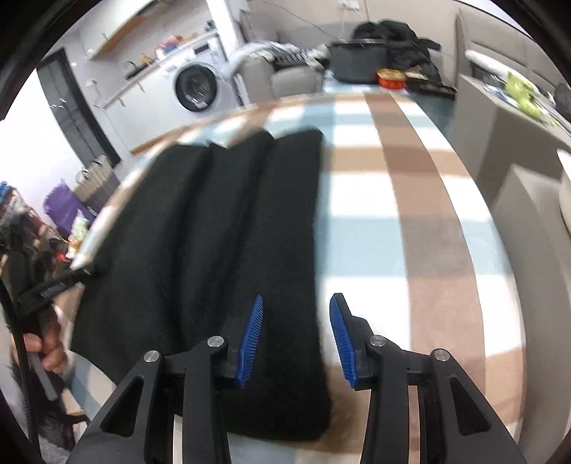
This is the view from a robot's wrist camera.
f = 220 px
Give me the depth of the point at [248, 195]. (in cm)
I'd say 20.4cm.
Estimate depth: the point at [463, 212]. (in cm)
Its depth is about 15.9cm.
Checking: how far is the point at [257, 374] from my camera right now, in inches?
I'd estimate 4.4in.
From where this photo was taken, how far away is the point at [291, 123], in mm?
Its depth is about 333mm.
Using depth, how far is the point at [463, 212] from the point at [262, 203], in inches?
Close to 7.6in.
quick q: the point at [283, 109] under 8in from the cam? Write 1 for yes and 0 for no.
0
